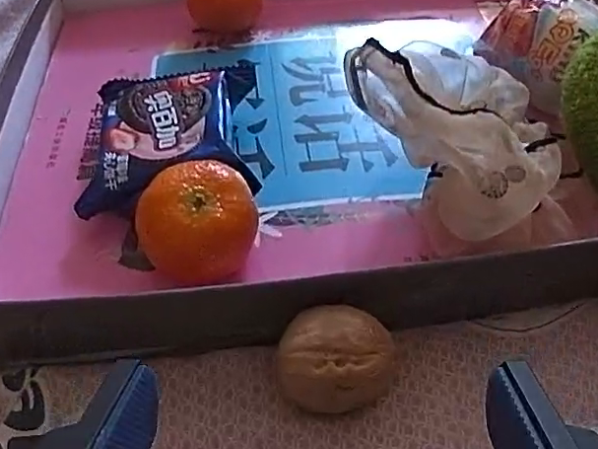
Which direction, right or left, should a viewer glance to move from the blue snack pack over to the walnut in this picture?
right
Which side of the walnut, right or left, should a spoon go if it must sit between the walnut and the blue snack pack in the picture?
left
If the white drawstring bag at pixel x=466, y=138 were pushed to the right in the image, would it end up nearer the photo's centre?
no
